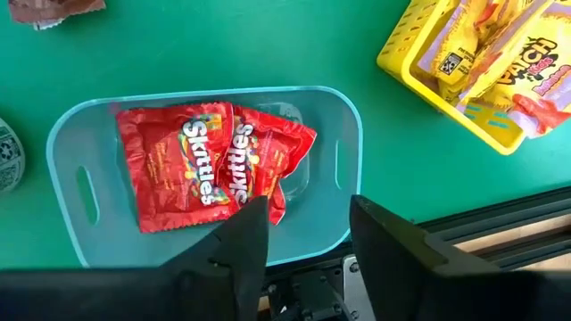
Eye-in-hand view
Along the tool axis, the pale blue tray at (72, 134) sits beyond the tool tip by 4 cm.
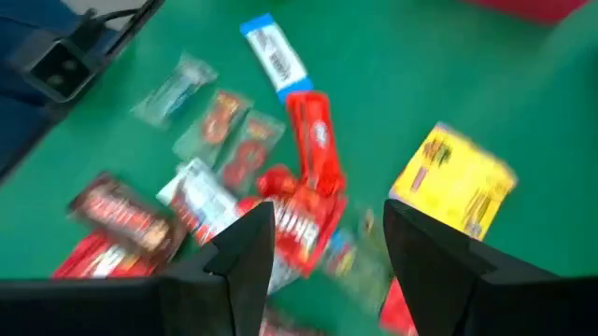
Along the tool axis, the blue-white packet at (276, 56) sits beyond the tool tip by 21 cm.
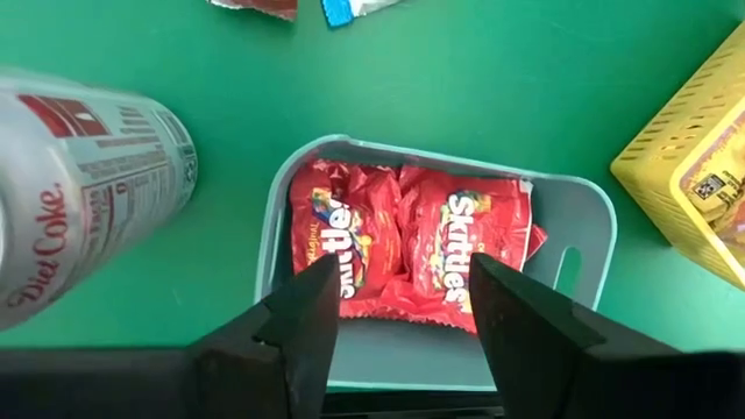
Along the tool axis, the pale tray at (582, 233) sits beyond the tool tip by 7 cm.
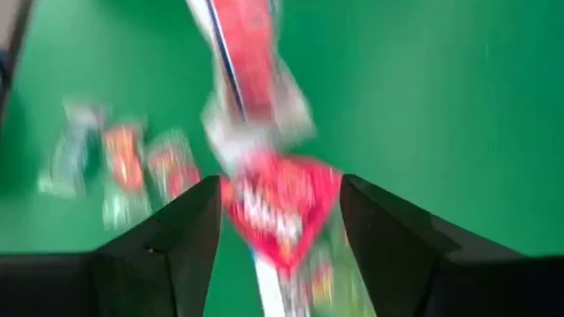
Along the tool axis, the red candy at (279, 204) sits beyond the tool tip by 8 cm.
